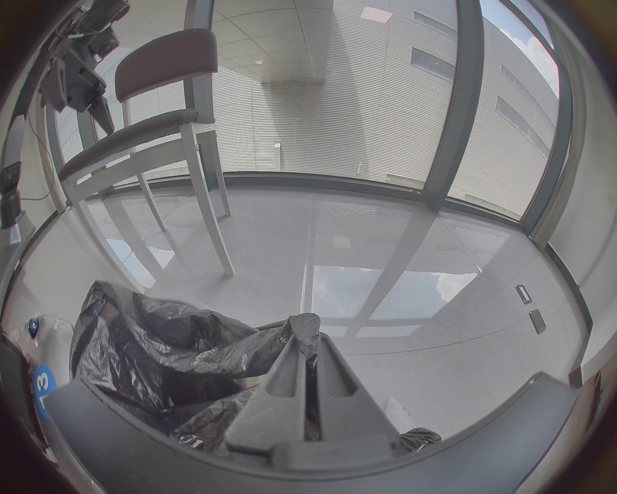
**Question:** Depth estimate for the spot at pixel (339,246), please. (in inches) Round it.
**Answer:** 23 in.

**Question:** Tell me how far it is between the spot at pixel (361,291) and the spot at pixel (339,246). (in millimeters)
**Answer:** 191 mm.

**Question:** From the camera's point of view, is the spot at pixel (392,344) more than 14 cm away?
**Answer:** Yes.

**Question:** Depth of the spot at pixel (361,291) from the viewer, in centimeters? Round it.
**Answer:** 44 cm.

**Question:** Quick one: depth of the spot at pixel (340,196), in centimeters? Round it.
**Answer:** 87 cm.

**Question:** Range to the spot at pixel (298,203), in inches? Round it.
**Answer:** 31 in.

